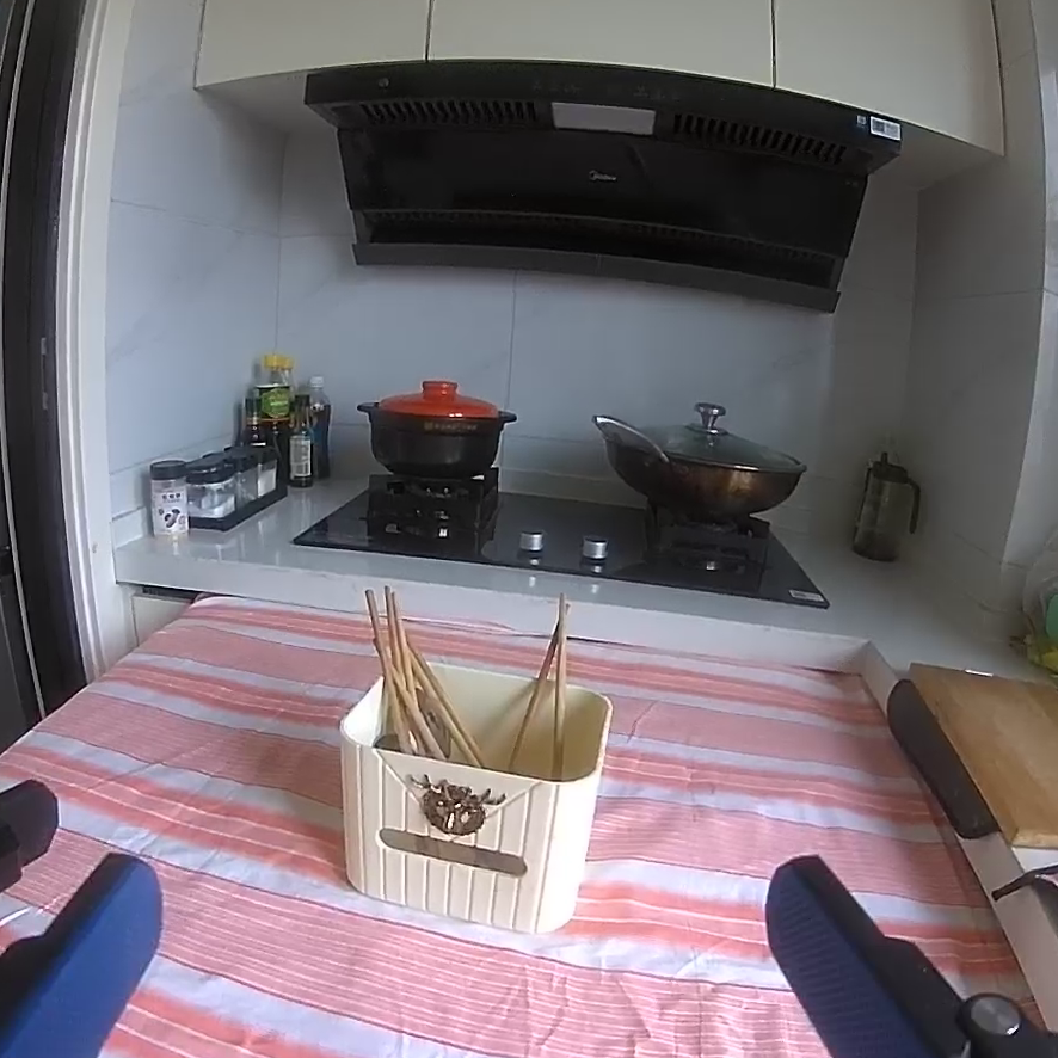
> Using depth, how far is the red-lidded pot @ column 437, row 431 from the wok @ column 696, row 469?
38.2 cm
> The red-lidded pot: how wide?
20.2 cm
> Of the two, the red-lidded pot and the wooden cutting board @ column 1047, row 776, which one is farther back?
The red-lidded pot
> What's the distance from my viewpoint to the wok @ column 696, row 469?
94.6 cm
